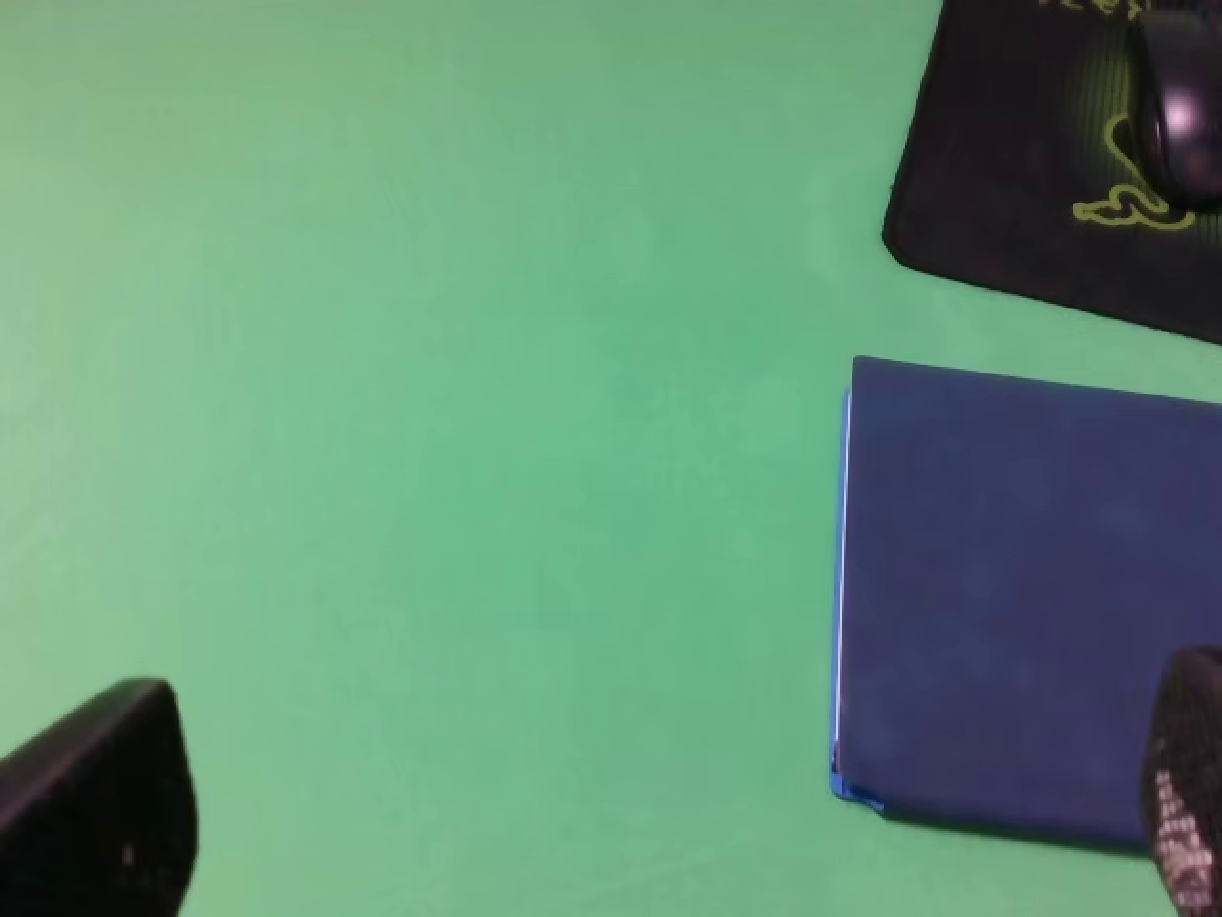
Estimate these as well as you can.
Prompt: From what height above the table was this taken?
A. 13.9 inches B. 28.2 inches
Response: A.

